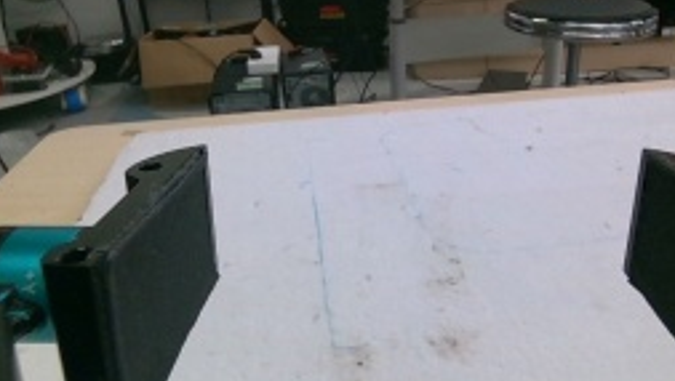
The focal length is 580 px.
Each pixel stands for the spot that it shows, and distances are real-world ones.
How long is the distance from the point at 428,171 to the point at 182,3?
305.1cm

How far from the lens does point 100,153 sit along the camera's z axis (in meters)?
0.458

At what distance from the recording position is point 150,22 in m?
3.153

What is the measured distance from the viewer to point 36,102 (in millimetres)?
2695

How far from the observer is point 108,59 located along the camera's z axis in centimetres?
296.5

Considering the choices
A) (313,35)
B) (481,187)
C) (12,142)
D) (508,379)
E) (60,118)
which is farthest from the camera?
(313,35)

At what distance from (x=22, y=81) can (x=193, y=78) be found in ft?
2.336

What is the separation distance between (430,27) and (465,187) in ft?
7.124

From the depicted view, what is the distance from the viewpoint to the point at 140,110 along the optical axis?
8.459 feet

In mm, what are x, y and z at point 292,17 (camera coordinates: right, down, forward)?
(-213, -824, 2716)

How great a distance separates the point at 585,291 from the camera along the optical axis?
0.246m

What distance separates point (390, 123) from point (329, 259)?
0.184 m

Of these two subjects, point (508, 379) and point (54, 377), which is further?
point (54, 377)

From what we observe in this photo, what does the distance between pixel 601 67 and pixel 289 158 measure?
2717 millimetres

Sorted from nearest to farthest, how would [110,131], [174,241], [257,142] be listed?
[174,241]
[257,142]
[110,131]

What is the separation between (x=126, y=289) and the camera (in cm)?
7.1

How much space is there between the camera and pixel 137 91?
112.69 inches

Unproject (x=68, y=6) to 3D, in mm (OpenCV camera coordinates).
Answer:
(-1421, -976, 3065)

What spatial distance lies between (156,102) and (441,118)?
2.384m

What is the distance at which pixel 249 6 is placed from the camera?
121.21 inches

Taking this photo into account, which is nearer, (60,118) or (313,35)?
(60,118)

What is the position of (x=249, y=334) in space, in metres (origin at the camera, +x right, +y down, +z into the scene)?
(-0.035, 0.058, 0.241)
